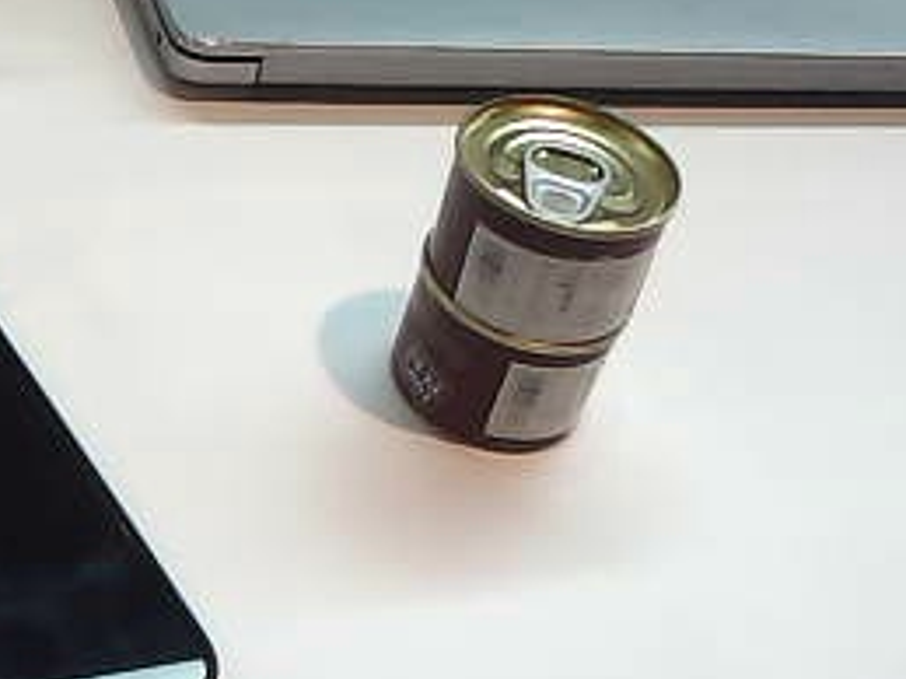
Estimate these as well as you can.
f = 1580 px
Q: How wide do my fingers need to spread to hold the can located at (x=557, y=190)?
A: 4.9 cm
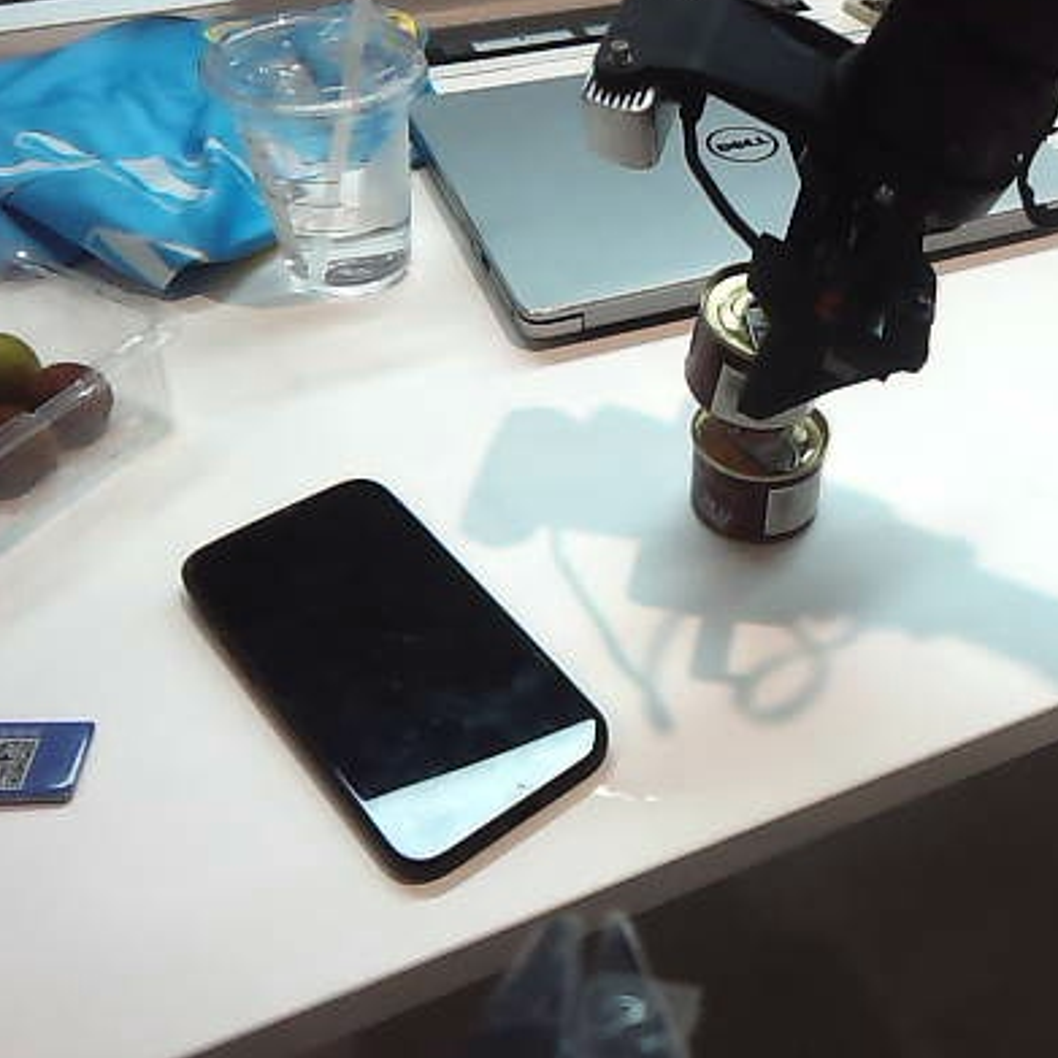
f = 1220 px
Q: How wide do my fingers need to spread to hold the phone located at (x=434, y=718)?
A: 8.3 cm
